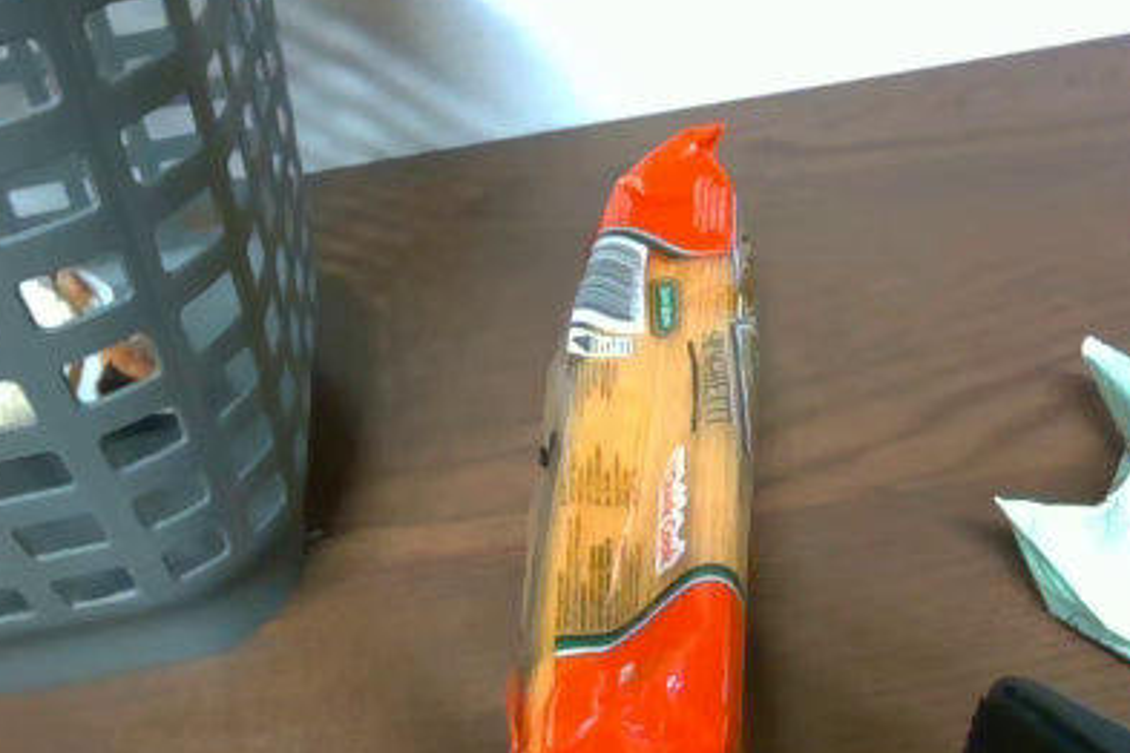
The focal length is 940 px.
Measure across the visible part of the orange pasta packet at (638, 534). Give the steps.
Physical size ≈ 5.9 cm
Edges: (533, 533), (745, 537)
Size in the image = √((745 − 533)² + (537 − 533)²) = 212 px
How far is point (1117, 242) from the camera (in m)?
0.399
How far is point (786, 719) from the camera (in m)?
0.252
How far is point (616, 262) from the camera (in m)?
0.346
